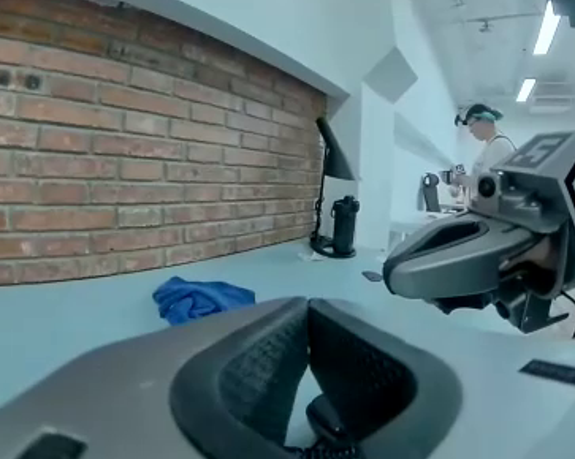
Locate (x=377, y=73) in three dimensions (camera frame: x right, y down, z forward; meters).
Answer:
(0.429, -0.728, 0.927)

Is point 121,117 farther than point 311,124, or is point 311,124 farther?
point 311,124

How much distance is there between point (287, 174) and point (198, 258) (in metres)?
0.463

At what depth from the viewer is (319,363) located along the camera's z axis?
0.353 ft

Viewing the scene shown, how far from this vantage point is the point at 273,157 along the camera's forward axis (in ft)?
2.845

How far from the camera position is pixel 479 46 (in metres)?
2.028

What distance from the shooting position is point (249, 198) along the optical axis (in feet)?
2.711

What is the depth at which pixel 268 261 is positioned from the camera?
773 millimetres

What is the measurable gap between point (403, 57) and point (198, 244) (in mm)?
1205

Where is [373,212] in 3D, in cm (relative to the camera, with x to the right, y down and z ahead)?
(42.5, -7.4, 115.0)

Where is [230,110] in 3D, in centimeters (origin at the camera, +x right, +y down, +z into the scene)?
(-18.8, -37.3, 68.9)

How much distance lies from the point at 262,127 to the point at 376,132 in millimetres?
611

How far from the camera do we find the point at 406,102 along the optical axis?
153.5 centimetres

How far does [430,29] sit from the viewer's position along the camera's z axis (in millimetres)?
1971

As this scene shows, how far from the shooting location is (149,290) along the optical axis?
523 millimetres

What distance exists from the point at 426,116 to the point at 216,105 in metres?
2.294

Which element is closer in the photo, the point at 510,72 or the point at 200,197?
the point at 200,197

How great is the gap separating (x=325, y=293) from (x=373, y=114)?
35.05 inches

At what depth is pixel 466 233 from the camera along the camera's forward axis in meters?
0.169

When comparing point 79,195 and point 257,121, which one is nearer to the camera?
point 79,195

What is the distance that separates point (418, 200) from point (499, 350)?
9.337 ft

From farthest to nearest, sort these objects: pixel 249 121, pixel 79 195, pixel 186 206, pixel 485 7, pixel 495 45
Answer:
1. pixel 495 45
2. pixel 485 7
3. pixel 249 121
4. pixel 186 206
5. pixel 79 195

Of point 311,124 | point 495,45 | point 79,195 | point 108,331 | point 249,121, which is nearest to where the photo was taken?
point 108,331
